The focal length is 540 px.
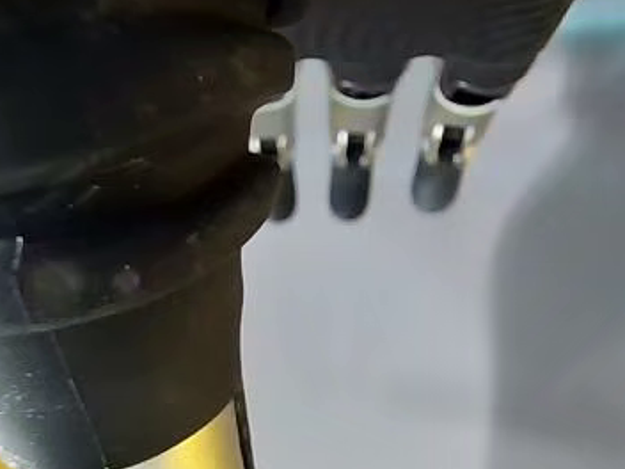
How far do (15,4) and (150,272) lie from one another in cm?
2.8

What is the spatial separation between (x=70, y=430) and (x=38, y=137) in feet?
0.14

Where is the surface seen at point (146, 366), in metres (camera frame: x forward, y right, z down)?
(0.068, -0.021, 0.017)

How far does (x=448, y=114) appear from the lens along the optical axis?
0.16 meters

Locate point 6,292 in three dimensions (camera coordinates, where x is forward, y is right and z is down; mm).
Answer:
(54, -32, 6)

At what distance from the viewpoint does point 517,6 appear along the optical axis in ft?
0.27

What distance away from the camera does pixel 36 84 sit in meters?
0.05

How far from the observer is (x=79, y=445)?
0.07 metres

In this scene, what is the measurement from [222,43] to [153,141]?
14mm

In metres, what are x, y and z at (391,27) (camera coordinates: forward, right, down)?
(0.088, 0.012, -0.032)

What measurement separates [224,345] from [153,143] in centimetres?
3.3

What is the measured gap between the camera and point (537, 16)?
86 mm

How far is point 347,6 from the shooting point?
0.273 ft

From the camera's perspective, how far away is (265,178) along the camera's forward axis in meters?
0.07

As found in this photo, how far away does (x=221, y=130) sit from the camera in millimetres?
65

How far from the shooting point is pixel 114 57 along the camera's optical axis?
5.1 cm

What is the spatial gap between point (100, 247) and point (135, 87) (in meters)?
0.02
